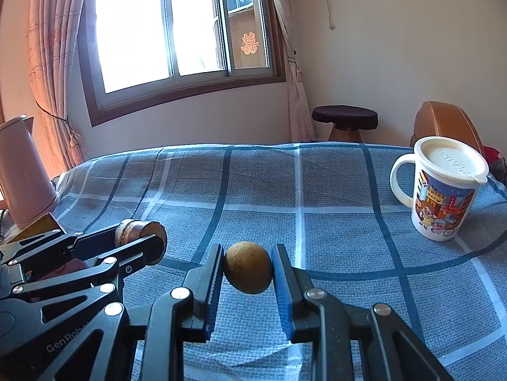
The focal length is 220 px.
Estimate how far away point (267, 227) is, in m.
0.260
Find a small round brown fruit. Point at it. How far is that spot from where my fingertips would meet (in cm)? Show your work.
Where the fingertips would meet: at (247, 254), depth ≈ 12.9 cm
Small round brown fruit: at (248, 267), depth ≈ 10.6 cm
Ahead = object depth - fingertip depth = 10.6 - 12.9 = -2.3 cm
Right of the fingertips ≈ 0.1 cm
Down from the fingertips ≈ 0.0 cm
Total distance = √(ahead² + right² + down²) = √((-2.3)² + 0.1² + 0.0²) = 2.3 cm
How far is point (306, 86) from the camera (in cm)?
221.1
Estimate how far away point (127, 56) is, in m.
1.043
